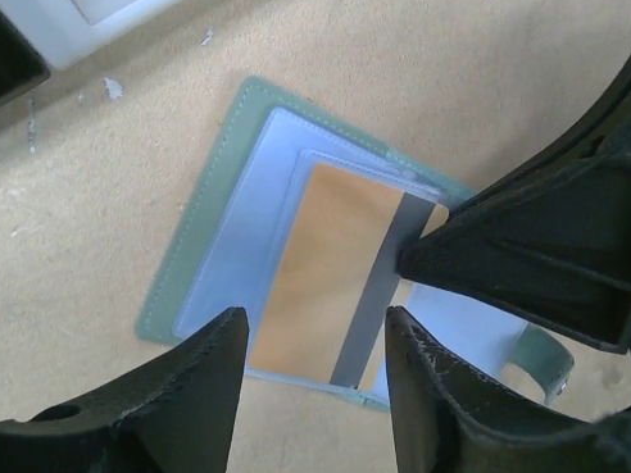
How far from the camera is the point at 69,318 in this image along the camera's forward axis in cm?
18.3

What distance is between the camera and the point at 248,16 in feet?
0.59

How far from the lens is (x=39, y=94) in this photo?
0.553 ft

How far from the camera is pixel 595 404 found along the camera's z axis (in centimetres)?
25.8

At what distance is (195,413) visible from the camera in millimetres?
93

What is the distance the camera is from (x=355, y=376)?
21.6 centimetres

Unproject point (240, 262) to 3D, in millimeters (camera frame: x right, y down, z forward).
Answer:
(-29, 10, 195)

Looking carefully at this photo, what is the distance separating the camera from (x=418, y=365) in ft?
0.31

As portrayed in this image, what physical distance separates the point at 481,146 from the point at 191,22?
127 millimetres

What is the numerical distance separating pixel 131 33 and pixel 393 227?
0.12m

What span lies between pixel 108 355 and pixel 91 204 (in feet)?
0.19

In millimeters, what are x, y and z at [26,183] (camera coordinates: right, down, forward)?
(-98, -18, 172)

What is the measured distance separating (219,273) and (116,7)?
0.317 feet

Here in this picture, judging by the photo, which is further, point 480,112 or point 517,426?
point 480,112

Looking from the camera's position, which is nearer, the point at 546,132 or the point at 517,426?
the point at 517,426

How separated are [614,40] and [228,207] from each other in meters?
0.19

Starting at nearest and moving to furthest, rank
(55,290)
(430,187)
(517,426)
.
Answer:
(517,426), (55,290), (430,187)

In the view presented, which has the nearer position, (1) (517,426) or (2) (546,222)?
(1) (517,426)

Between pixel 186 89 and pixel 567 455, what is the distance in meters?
0.17

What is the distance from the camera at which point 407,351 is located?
106mm

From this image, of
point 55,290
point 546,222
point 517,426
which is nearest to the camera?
point 517,426

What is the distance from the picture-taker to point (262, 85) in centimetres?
18.6

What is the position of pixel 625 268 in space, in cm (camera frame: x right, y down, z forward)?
(9.5, 1.0, 14.8)
